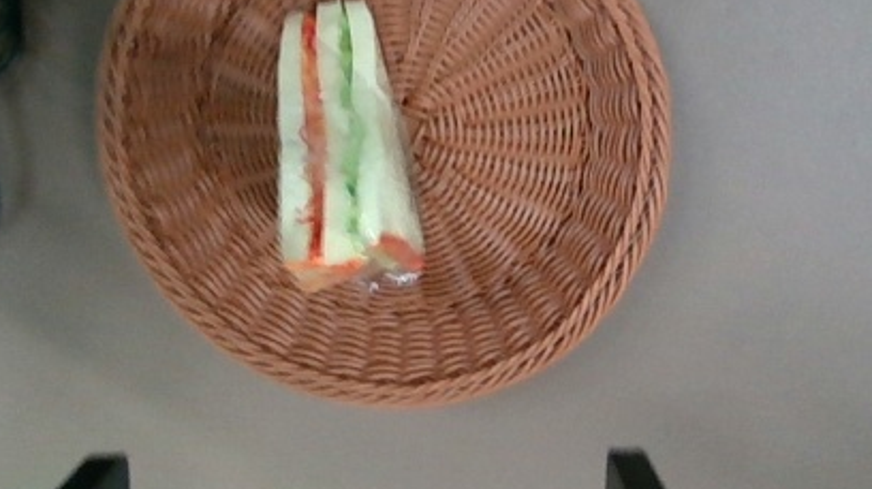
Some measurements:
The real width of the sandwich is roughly 6.3cm.
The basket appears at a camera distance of 46.8cm.
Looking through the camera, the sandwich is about 40.2cm away.
